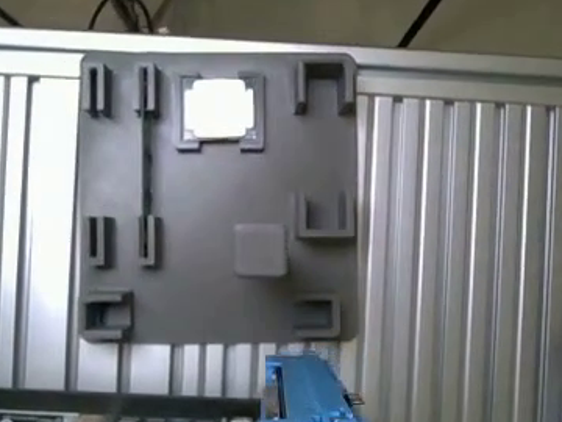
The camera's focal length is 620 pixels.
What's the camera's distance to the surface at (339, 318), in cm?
42.4 cm from the camera.

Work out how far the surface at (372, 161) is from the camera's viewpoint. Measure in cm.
47.8 cm or so.

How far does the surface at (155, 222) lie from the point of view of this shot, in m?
0.440 m, roughly.

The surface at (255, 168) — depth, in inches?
The surface at (255, 168) sits about 18.3 in away.

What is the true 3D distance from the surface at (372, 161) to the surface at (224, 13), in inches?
Just about 37.7 in.

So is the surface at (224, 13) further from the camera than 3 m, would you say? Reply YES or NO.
NO

